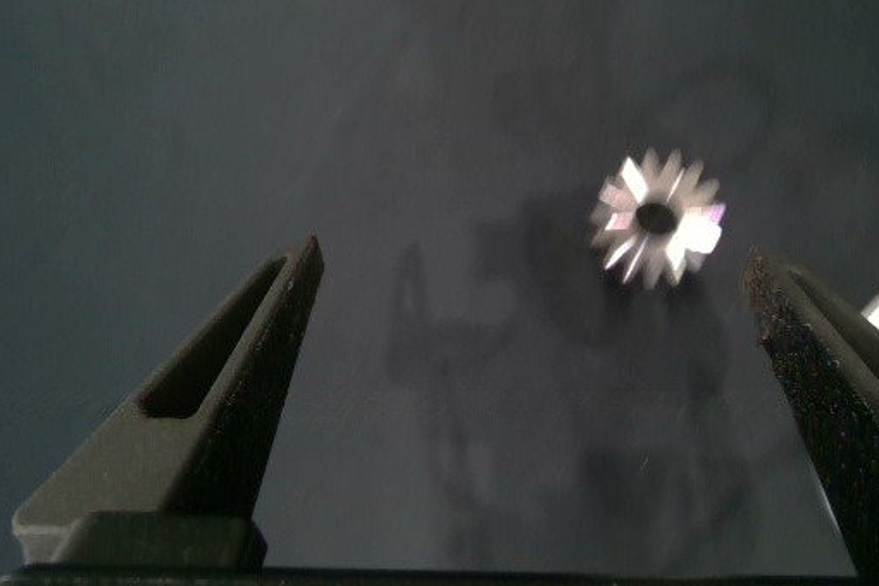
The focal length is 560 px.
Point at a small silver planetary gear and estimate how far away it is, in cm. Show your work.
Location: (655, 216)
Edges: (601, 195), (716, 244)
Size in pixels = √((716 - 601)² + (244 - 195)²) = 125 px
Actual size ≈ 4.5 cm
Depth = focal length · actual size / size in pixels = 560 · 4.5 / 125 = 20.2 cm
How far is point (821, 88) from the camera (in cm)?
19.9
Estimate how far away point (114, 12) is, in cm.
22.6
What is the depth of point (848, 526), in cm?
8.8
